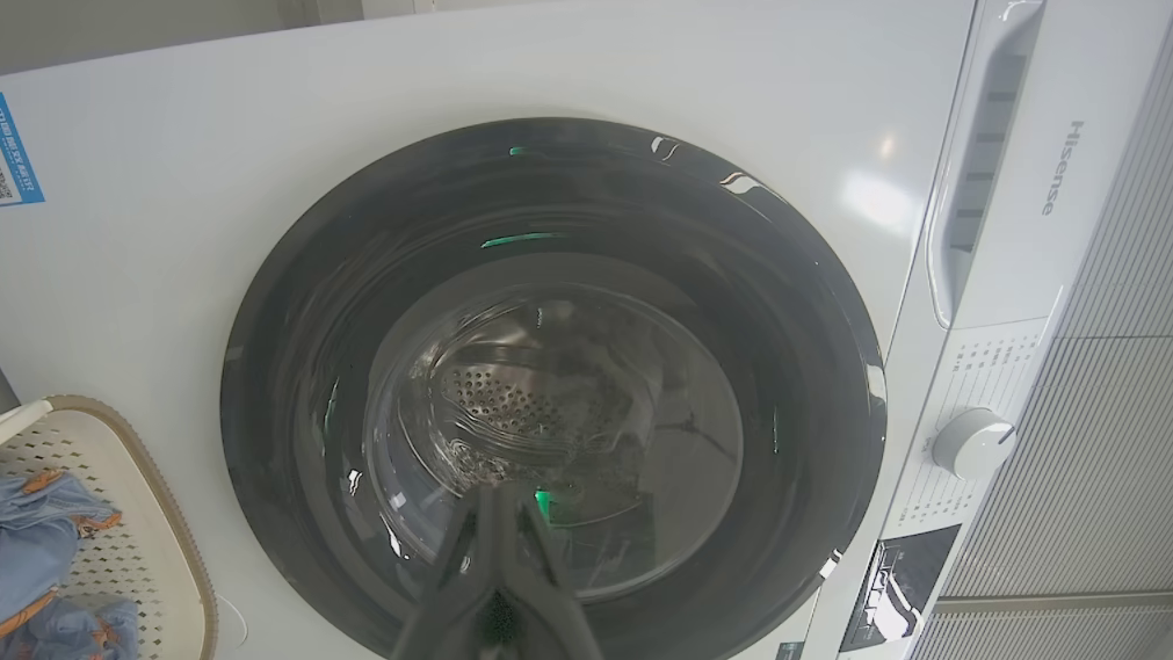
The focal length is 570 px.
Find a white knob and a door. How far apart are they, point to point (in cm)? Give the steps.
White knob: at (974, 442), depth ≈ 40.0 cm
Door: at (292, 456), depth ≈ 41.9 cm
Offset in the image plane ≈ 49.2 cm
Depth offset = 41.9 - 40.0 = 1.9 cm
Straight-line distance = sqrt(offset in the image plane^2 + depth offset^2) = sqrt(49.2^2 + 1.9^2) = 49.2 cm
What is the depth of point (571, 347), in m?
0.440
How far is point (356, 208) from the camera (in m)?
0.325
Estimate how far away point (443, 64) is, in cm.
31.6
